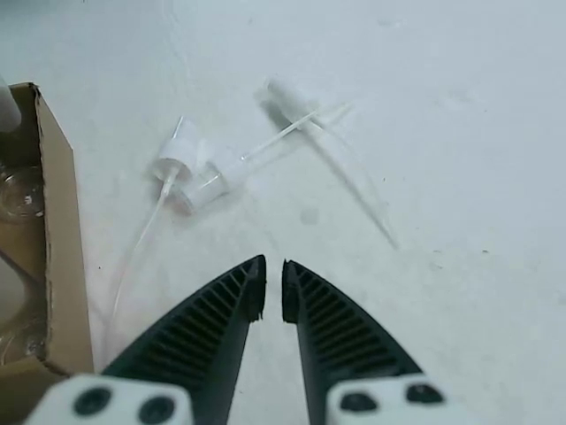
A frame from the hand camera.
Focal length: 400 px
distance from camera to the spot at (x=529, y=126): 29.8 cm
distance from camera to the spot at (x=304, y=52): 33.7 cm
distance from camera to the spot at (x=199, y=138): 27.0 cm
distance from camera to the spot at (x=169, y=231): 23.4 cm
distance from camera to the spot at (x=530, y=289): 22.4 cm
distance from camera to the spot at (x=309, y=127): 28.6 cm
